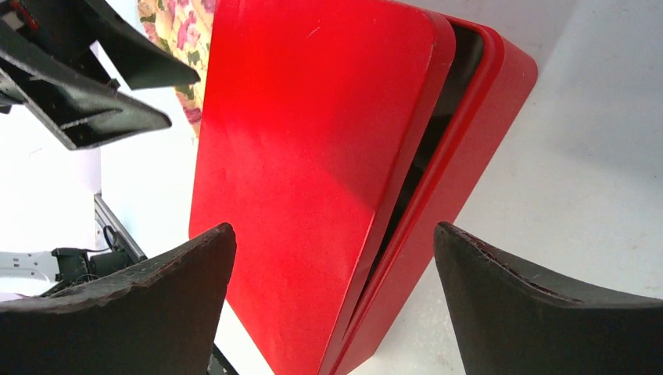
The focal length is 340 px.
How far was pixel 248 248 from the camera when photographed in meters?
0.240

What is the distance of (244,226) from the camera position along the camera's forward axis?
0.241 m

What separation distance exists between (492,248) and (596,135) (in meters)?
0.101

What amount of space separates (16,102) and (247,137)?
0.709 ft

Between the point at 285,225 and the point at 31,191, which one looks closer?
the point at 285,225

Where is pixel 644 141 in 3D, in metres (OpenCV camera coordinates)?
(0.138, -0.021, 0.148)

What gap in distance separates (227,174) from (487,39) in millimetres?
190

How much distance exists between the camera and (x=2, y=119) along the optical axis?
2.392 feet

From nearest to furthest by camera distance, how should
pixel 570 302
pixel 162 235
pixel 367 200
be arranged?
pixel 570 302
pixel 367 200
pixel 162 235

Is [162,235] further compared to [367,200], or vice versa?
[162,235]

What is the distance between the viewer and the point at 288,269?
0.206 m

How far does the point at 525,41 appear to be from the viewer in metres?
0.176

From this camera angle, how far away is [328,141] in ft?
0.530

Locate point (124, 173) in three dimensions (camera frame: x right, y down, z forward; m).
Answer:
(-0.433, -0.031, 0.689)

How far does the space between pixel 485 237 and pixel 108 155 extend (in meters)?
0.838

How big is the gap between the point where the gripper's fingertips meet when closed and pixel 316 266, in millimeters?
44

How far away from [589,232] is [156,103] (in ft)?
1.880

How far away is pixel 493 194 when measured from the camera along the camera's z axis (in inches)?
7.66

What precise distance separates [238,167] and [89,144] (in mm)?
143

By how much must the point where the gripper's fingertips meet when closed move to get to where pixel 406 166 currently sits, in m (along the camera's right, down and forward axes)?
(0.031, -0.027, -0.008)

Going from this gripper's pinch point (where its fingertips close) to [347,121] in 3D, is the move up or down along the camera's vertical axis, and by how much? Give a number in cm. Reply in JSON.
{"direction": "up", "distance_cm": 4.8}

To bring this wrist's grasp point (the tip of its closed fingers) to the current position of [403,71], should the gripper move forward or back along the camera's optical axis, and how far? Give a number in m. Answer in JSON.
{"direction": "back", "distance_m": 0.024}

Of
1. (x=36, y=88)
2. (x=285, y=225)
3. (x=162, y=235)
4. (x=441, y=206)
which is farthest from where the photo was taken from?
(x=162, y=235)

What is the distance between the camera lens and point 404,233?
0.555 feet

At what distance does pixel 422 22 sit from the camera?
0.376 feet

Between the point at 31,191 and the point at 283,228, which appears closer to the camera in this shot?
the point at 283,228

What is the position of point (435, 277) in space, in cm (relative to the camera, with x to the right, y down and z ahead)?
(6.7, 6.0, 22.6)
